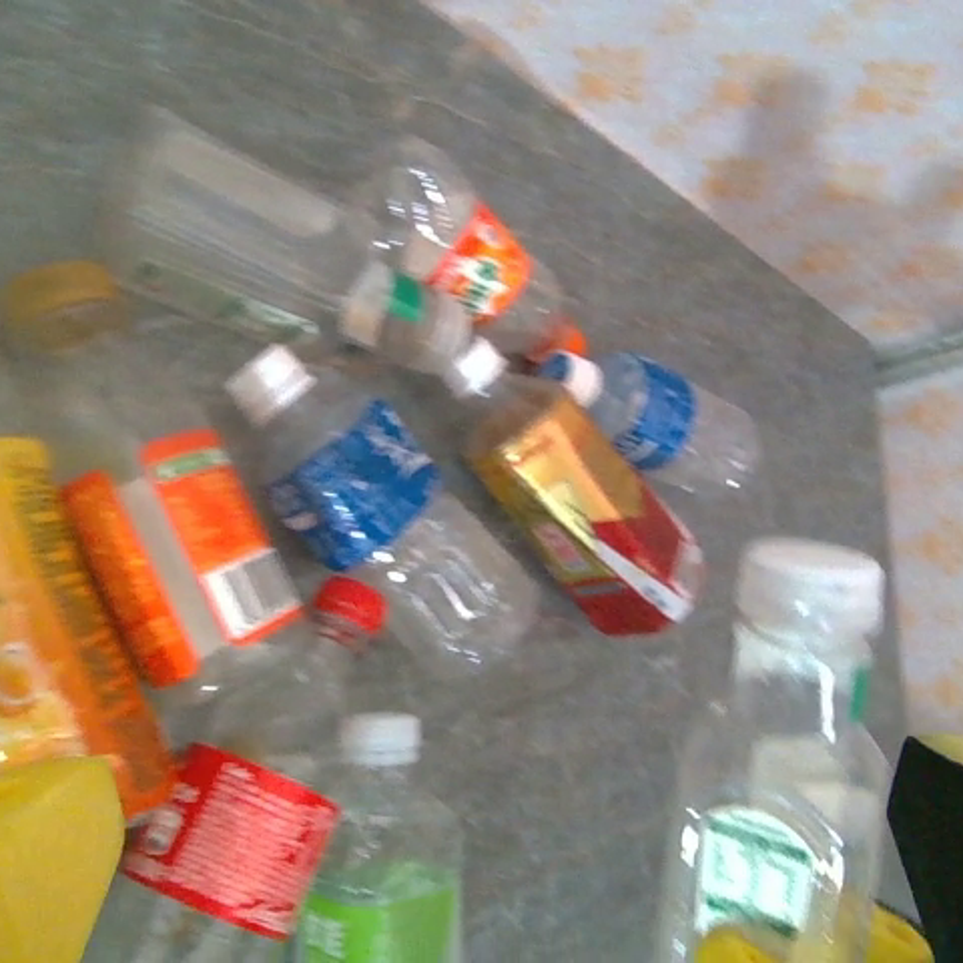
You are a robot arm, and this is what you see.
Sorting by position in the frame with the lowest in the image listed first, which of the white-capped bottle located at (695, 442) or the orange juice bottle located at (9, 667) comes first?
the orange juice bottle

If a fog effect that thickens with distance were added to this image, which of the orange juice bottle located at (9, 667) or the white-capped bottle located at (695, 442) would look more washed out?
the white-capped bottle

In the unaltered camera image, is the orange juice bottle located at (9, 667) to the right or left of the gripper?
left

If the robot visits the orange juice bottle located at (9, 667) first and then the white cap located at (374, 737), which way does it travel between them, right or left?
right

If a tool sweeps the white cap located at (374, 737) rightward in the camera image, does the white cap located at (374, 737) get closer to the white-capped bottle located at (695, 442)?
yes

